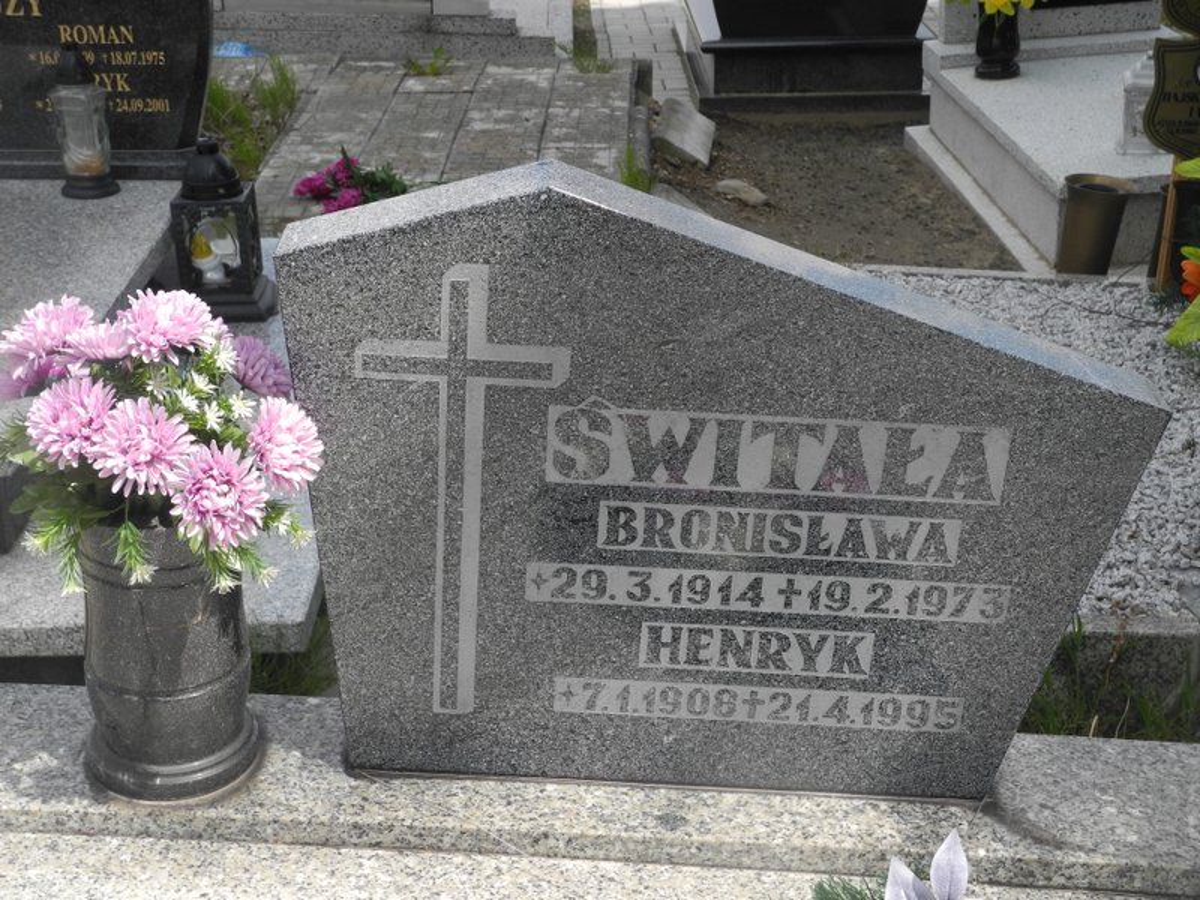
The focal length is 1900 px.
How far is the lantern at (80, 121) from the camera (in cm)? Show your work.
Edges: (71, 43), (92, 199)
True span ≈ 30.9 cm
Span in pixels = √((92 - 71)² + (199 - 43)²) = 157 px
Depth = focal length · true span / span in pixels = 1900 · 30.9 / 157 = 373.9 cm
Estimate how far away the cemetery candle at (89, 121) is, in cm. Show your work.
Edges: (71, 43), (92, 199)
True span ≈ 30.9 cm
Span in pixels = √((92 - 71)² + (199 - 43)²) = 157 px
Depth = focal length · true span / span in pixels = 1900 · 30.9 / 157 = 373.9 cm
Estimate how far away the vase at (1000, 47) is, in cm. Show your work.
Edges: (998, 12), (997, 79)
True span ≈ 21.6 cm
Span in pixels = √((998 - 997)² + (79 - 12)²) = 67 px
Depth = focal length · true span / span in pixels = 1900 · 21.6 / 67 = 612.5 cm
